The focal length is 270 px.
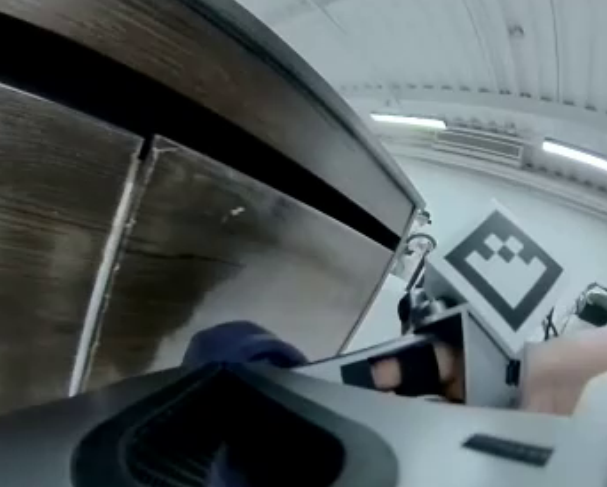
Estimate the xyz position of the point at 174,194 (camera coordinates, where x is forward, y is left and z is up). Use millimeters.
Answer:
(141, 73, 29)

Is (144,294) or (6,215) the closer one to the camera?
(6,215)

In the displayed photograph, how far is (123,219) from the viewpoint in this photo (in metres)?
0.122

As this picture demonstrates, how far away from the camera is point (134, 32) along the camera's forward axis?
0.289 ft

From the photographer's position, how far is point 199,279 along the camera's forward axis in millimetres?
179

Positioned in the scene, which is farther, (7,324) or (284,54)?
(284,54)

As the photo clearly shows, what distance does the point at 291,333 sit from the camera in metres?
0.302

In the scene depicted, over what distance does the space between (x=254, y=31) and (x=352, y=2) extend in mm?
2961

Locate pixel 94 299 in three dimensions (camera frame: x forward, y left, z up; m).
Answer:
(0.125, 0.120, -0.036)

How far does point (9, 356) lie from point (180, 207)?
0.146 m

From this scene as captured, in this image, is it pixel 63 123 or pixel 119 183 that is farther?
pixel 119 183

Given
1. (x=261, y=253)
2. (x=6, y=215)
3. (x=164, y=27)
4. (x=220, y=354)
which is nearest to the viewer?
(x=6, y=215)

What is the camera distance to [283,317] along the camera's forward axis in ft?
0.902

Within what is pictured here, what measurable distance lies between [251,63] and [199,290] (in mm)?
157

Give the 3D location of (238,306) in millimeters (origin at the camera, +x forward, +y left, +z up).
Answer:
(220, 53, -54)

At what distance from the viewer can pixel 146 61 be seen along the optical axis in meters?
0.099

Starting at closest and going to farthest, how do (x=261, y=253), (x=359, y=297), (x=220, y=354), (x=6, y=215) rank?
(x=6, y=215) < (x=220, y=354) < (x=261, y=253) < (x=359, y=297)

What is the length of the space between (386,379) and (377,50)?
3794 mm

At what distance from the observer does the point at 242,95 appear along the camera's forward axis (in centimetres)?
14.5

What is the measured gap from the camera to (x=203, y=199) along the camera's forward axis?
0.157 meters

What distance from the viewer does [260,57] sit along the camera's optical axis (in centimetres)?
14.3

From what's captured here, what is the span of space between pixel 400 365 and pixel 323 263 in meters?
0.151

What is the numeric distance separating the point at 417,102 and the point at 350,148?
3969mm
